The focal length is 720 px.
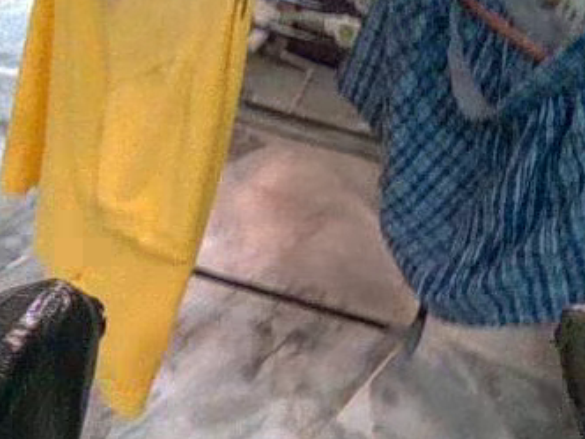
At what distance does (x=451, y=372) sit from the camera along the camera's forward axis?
1.247m

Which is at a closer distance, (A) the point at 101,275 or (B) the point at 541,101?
(B) the point at 541,101

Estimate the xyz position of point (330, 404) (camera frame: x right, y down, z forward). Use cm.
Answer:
(6.0, 29.6, 112.1)

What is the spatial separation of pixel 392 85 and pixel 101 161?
1.036 ft

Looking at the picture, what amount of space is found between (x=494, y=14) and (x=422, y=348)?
0.709 m

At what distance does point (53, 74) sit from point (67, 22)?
6.8cm

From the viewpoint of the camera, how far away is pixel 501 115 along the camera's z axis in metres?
0.674

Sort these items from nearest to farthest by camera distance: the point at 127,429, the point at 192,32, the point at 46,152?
the point at 192,32 < the point at 46,152 < the point at 127,429

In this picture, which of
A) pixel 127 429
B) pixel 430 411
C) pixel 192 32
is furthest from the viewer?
pixel 430 411

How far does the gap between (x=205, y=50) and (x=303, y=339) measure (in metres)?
0.753

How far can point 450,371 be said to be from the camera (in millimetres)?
1248

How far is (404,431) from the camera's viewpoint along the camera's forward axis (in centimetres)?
111.0

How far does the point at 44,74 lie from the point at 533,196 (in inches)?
21.77

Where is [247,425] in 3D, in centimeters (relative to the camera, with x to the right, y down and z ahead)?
(-6.8, 31.0, 104.8)

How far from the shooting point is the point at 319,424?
42.59 inches

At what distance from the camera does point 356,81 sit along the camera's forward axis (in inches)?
33.85

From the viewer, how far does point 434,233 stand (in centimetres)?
75.1

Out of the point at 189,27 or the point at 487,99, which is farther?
the point at 487,99

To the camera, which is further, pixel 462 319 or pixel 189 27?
pixel 462 319

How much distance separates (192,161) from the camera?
59.7 cm

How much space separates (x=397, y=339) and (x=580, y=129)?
29.01 inches

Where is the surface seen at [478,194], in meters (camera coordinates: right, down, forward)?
(0.183, -0.023, 0.714)

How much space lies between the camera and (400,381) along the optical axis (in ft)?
3.933
